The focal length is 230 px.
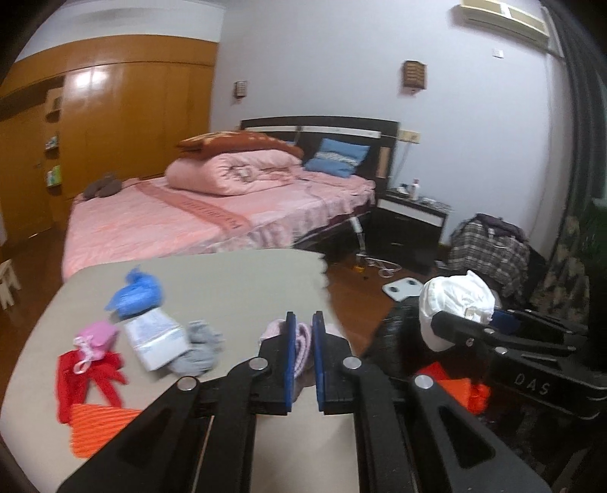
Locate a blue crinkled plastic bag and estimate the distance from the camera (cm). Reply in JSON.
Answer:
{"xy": [139, 294], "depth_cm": 28.4}

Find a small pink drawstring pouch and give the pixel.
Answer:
(97, 341)

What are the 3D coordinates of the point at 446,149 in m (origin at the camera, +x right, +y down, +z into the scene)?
(1.071, -0.816, 1.361)

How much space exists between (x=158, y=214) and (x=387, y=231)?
1.375 m

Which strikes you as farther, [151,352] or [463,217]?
[463,217]

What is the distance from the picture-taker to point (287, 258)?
1.597ft

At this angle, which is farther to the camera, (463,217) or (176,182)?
(463,217)

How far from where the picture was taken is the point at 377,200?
1.499 metres

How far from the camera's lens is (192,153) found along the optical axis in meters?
1.052

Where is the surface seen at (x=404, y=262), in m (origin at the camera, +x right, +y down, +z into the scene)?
(0.707, 0.028, 1.513)

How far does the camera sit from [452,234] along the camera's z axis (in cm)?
140.7

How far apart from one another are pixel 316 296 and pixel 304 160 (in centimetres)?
192.1

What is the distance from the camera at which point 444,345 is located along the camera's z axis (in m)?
0.142

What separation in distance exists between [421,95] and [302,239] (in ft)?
4.895

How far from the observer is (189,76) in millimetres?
2228

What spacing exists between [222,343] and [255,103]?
2.834 meters

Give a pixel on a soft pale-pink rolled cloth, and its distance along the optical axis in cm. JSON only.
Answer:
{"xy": [302, 341], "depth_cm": 11.2}

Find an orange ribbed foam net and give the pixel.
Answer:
[99,425]

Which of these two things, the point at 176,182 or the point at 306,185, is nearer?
the point at 176,182

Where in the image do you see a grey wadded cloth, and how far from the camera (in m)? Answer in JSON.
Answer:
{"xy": [201, 349], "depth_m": 0.223}

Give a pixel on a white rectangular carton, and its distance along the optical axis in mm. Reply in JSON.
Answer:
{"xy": [158, 339], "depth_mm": 189}

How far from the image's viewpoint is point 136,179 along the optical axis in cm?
149.0

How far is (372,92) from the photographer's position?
1.519 metres
